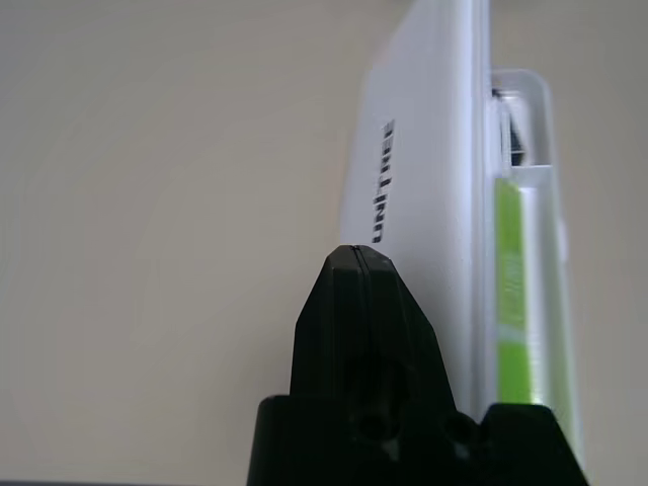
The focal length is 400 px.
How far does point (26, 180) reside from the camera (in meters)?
0.315

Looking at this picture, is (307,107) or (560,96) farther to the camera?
(307,107)

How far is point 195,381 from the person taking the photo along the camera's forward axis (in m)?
0.197

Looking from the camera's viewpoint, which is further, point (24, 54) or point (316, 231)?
point (24, 54)

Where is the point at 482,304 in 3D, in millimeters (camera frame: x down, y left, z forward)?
(15, -41, 103)

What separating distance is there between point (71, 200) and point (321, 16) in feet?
0.748

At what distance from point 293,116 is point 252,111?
1.31 inches

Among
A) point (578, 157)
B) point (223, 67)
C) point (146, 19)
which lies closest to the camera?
point (578, 157)

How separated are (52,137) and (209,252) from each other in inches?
8.44

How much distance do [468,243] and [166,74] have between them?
303mm

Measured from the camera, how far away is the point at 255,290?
208mm

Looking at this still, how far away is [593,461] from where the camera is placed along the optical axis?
139mm

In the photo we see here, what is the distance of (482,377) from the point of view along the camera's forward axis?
3.79 inches

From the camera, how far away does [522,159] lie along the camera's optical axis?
0.194 m

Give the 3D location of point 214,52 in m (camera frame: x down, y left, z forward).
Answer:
(-0.154, 0.087, 0.314)

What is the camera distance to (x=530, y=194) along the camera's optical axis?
0.186 metres

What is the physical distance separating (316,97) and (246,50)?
0.088 metres

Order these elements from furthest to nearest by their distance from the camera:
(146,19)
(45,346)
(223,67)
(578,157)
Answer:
(146,19) → (223,67) → (45,346) → (578,157)

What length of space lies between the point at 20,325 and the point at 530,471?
292 millimetres

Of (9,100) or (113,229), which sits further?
(9,100)

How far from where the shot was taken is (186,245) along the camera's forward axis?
0.773 feet

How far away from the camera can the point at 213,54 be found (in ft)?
1.031

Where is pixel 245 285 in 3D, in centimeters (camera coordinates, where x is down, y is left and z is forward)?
(2.1, 4.2, 21.1)
